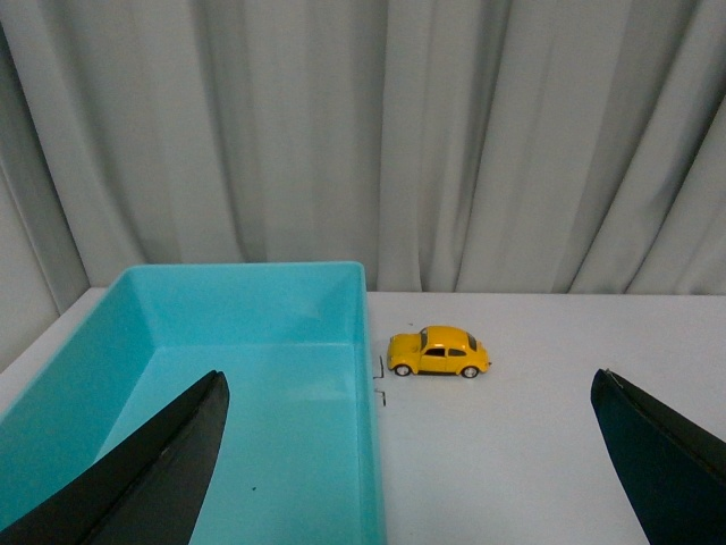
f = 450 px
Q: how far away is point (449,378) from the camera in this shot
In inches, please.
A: About 18.3 inches.
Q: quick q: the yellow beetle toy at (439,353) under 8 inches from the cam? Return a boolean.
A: False
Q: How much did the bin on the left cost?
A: The photo doesn't show what the bin cost, so I can't tell.
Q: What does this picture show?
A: A small yellow toy car sits on a white table beside an empty teal bin, with grey curtains behind and dark gripper fingers at the edges.
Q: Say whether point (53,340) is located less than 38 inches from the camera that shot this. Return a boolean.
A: True
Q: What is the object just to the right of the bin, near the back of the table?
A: A yellow toy car
